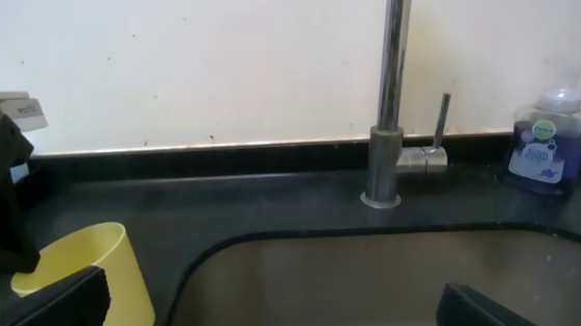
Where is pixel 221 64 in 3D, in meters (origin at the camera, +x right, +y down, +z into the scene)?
(-0.098, -0.140, 0.482)

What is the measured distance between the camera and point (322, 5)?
1.500 ft

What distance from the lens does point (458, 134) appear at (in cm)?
48.7

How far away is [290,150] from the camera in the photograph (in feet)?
1.621

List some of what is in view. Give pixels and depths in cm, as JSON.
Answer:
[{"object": "faucet", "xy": [389, 98], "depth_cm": 36.8}, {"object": "steel sink", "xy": [359, 285], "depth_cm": 29.5}, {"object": "soap bottle", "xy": [552, 140], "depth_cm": 36.9}]

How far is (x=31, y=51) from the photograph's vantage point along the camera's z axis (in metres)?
0.468

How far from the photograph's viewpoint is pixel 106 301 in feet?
0.312

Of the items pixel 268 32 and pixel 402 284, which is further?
pixel 268 32

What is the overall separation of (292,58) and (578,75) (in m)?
0.395

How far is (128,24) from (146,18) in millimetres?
27

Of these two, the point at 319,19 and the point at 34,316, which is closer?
the point at 34,316

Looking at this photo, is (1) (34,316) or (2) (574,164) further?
(2) (574,164)

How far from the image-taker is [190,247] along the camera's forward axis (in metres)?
0.339

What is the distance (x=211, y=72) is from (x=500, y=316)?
470 mm

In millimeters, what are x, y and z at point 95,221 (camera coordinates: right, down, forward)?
(-233, 70, 391)

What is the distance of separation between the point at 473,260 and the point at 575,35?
0.375 meters

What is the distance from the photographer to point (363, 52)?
479 millimetres

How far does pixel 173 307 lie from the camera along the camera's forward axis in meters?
0.269
